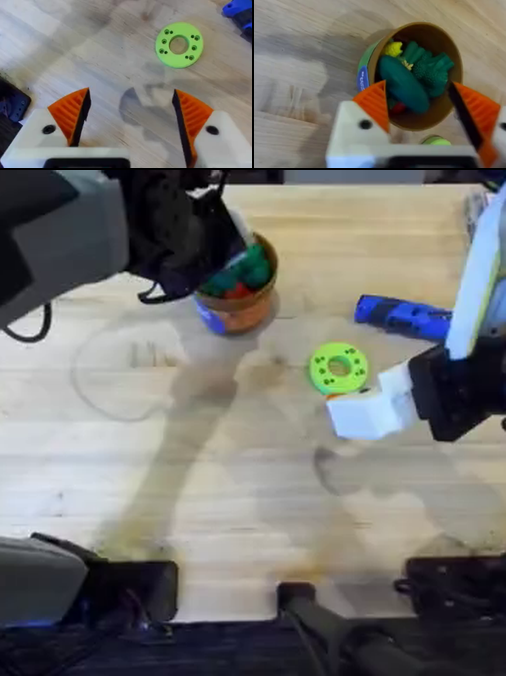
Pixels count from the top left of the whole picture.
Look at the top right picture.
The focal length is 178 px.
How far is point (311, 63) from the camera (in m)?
0.26
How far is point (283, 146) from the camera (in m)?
0.25
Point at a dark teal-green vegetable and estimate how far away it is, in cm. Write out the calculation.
Pixel: (402, 85)
Edges: (380, 60), (424, 111)
Size in pixels = √((424 - 380)² + (111 - 60)²) = 67 px
Actual size ≈ 8.5 cm
Depth = focal length · actual size / size in pixels = 178 · 8.5 / 67 = 22.6 cm
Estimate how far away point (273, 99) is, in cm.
24.5
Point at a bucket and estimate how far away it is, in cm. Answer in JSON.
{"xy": [449, 45], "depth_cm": 24.3}
